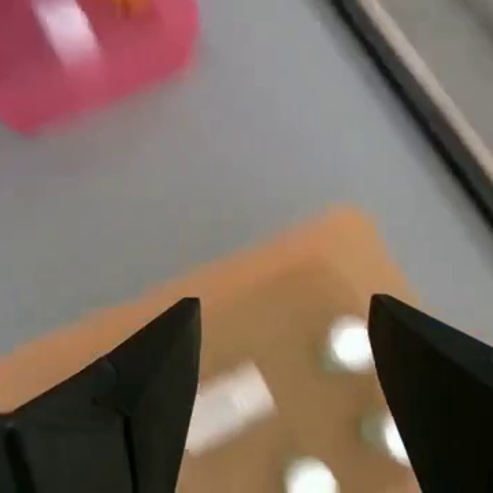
Where is the pink bin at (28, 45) left-right relative to the gripper fingers, and how far? Answer: 210 mm left, more or less.
Question for the scene: gripper goes 100 mm ahead in its facing direction — is the pink bin still beyond it? Answer: Yes.
